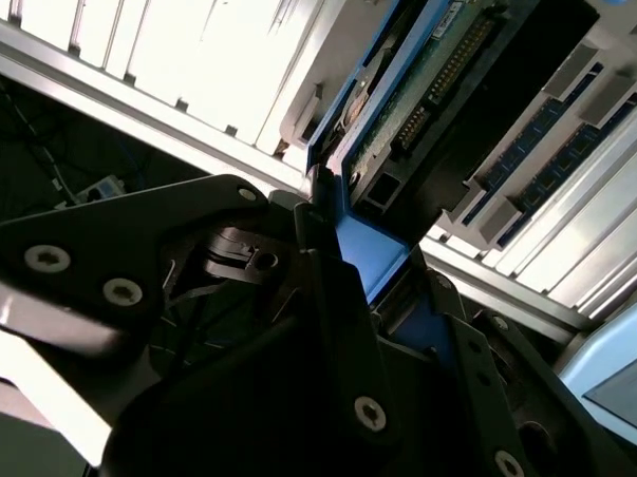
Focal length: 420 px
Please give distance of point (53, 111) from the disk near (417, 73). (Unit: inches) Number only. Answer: 50.8
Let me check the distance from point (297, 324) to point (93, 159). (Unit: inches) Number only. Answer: 51.6
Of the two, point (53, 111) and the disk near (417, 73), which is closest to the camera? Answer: disk near (417, 73)
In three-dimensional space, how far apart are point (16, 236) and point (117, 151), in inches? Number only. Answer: 49.7
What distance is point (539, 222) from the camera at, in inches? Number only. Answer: 14.0
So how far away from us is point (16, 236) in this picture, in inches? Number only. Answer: 2.7
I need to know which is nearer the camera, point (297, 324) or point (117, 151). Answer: point (297, 324)
